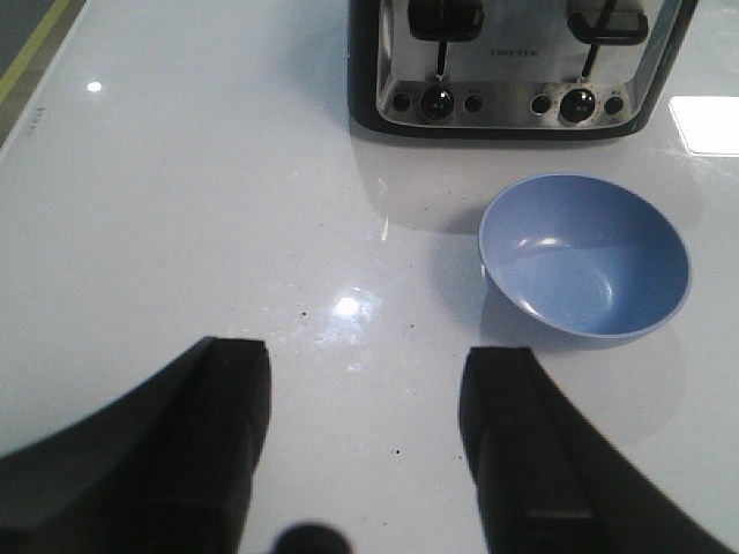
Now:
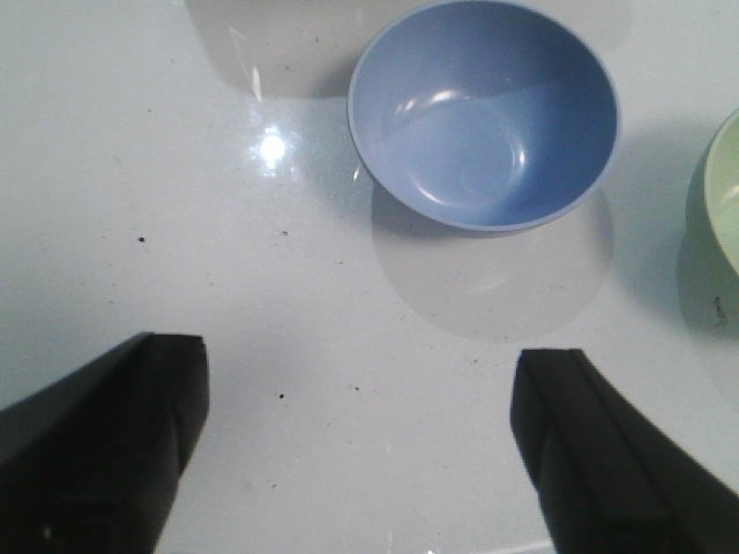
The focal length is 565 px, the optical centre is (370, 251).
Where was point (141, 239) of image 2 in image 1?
[304, 313]
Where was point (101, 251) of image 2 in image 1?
[272, 318]
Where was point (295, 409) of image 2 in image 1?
[408, 464]
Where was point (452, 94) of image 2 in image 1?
[556, 241]
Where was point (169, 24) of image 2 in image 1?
[342, 170]
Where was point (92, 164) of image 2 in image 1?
[275, 256]
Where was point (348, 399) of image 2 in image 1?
[451, 466]
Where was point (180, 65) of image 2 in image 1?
[347, 198]
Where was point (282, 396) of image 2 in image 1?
[398, 452]
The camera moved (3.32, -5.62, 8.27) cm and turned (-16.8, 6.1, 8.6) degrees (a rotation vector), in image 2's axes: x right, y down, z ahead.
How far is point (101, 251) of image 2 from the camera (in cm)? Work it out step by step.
Same point in image 1: (272, 318)
Lens distortion: small
Corrected for the turn = (272, 318) rotated by (16.8, -6.1, -8.6) degrees = (207, 170)
Disparity in x = 207 - 101 = 106 px
Pixels from centre = 207 - 370 = -163 px
Depth = (focal length * move right - pixels from centre * move ahead) / disparity = (565 * 3.32 - (-163) * 8.27) / 106 = (1875.8 - (-1348.01)) / 106 = 3223.81 / 106 = 30.4 cm
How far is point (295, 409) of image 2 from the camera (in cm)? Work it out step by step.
Same point in image 1: (408, 464)
Lens distortion: small
Corrected for the turn = (408, 464) rotated by (16.8, -6.1, -8.6) degrees = (365, 286)
Disparity in y = 286 - 409 = -123 px
Pixels from centre = 286 - 251 = 35 px
Depth = (focal length * move down - pixels from centre * move ahead) / disparity = (565 * (-5.62) - 35 * 8.27) / (-123) = (-3175.3 - 289.45) / (-123) = -3464.75 / (-123) = 28.2 cm
